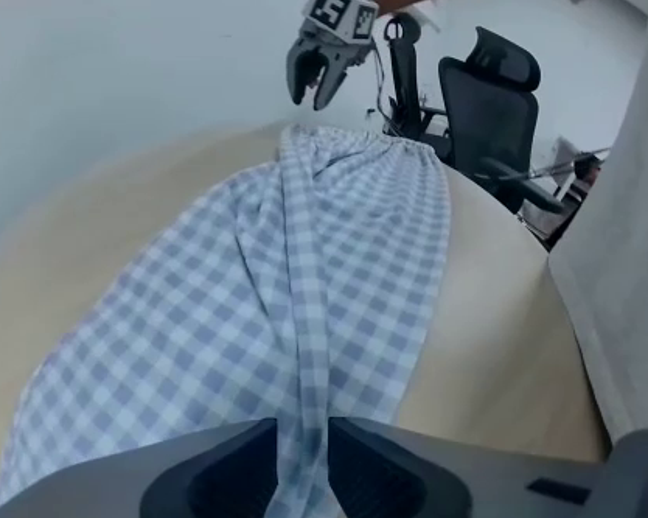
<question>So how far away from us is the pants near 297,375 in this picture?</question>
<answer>120 mm</answer>
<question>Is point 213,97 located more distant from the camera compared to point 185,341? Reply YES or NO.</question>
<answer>YES</answer>
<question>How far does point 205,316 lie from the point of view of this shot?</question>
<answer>140 mm</answer>
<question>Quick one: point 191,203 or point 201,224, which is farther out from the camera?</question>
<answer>Point 191,203</answer>
